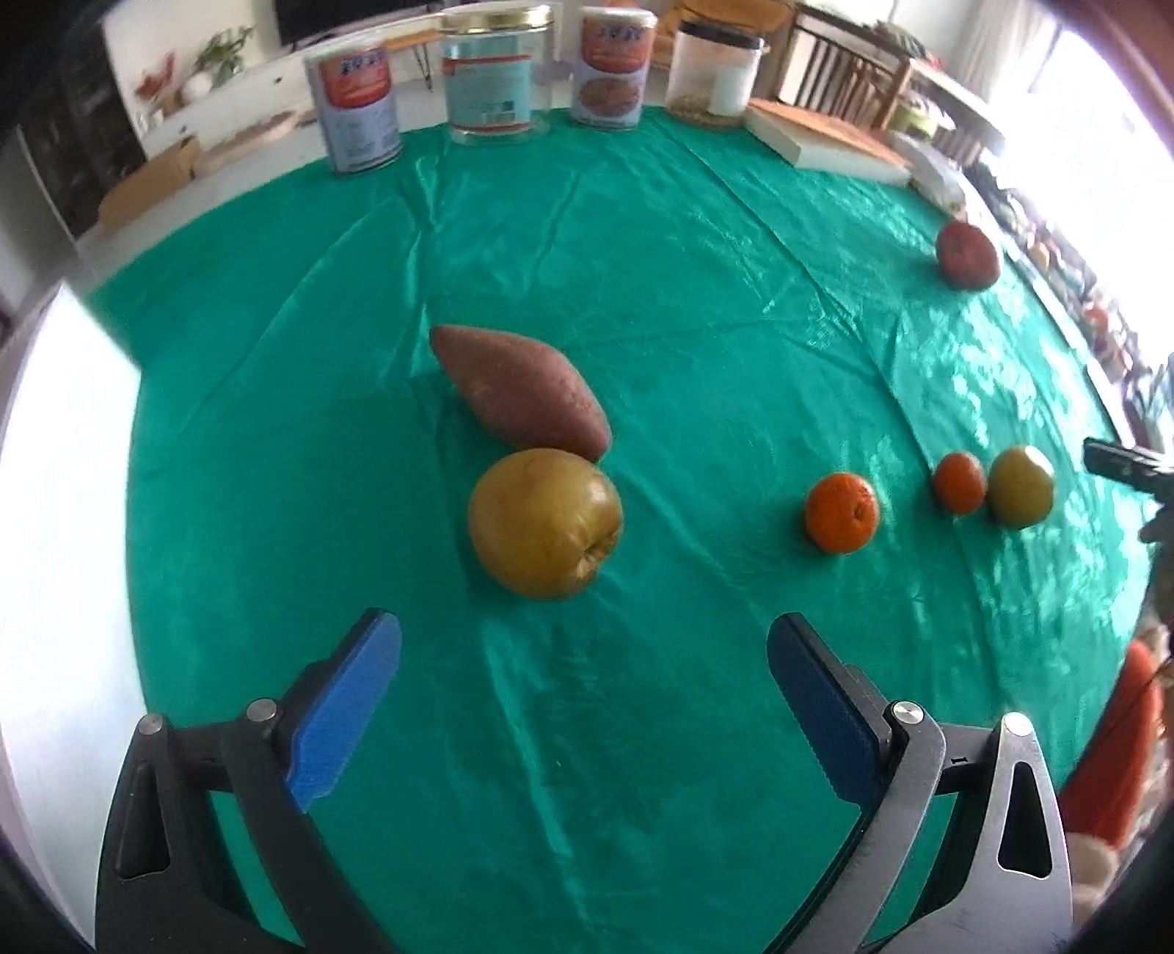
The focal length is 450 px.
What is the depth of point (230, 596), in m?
0.14
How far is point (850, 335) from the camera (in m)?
0.22
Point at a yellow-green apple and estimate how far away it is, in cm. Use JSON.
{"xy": [545, 523], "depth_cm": 12.4}
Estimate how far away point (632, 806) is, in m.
0.13
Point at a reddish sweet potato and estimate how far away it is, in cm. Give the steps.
Location: (521, 392)
Endpoints: (480, 422), (564, 355)
Size in the image = √((564 - 480)² + (422 - 355)²) = 107 px
True size ≈ 3.9 cm
Distance = focal length · true size / size in the image = 450 · 3.9 / 107 = 16.4 cm
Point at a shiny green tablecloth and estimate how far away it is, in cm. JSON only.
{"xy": [660, 309], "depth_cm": 21.5}
